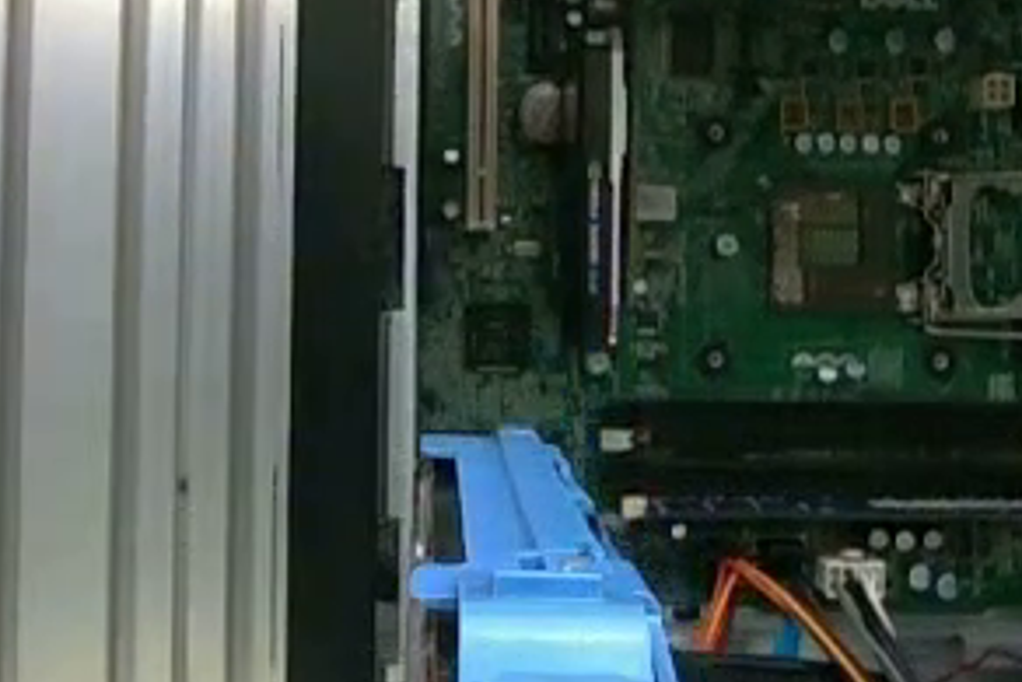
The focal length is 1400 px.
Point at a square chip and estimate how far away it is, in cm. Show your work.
Position in the image: (834, 239)
Opposite edges: (771, 248), (897, 248)
Apparent size = 897 - 771 = 126 px
Physical size ≈ 4.2 cm
Depth = focal length · physical size / apparent size = 1400 · 4.2 / 126 = 46.7 cm
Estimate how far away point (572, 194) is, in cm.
42.1
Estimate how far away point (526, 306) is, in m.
0.452
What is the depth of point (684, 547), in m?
0.443
